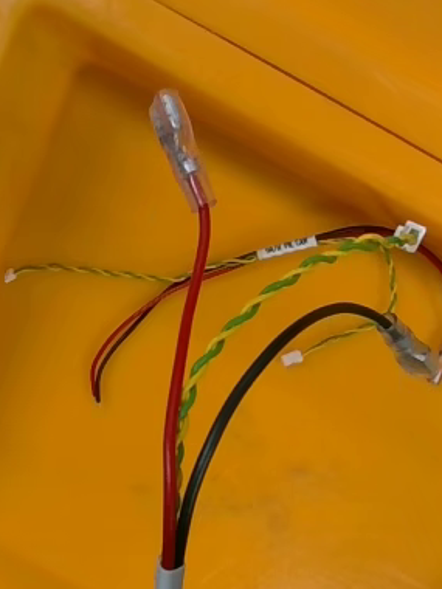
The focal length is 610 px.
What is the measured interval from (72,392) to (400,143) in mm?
170

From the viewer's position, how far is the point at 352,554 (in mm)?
283

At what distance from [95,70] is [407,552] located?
0.252 metres

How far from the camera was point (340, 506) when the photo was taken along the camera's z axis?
279mm

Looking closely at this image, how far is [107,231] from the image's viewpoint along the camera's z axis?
0.851ft

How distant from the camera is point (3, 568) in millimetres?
291

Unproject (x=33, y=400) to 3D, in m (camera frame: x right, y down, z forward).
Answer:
(-0.086, 0.049, 0.273)

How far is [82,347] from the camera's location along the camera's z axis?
0.268 meters

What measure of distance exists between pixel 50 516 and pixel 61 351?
0.086 m

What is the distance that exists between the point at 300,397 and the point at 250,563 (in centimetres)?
8.8

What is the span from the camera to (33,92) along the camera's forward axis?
219 millimetres

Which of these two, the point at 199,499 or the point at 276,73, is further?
the point at 199,499

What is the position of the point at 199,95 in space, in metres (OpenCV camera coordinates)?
(-0.007, -0.060, 0.194)

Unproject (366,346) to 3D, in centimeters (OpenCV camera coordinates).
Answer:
(6.1, 2.3, 26.5)

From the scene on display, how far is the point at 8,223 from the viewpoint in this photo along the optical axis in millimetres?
255

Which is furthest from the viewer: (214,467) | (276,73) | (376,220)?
(214,467)

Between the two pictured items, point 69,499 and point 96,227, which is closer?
point 96,227

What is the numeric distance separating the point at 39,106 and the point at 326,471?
19.5 cm

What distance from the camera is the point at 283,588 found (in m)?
0.288

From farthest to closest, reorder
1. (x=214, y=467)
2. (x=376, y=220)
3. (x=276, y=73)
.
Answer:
(x=214, y=467)
(x=376, y=220)
(x=276, y=73)

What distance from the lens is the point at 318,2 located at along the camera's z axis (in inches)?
9.56

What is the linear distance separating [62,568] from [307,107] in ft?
0.790
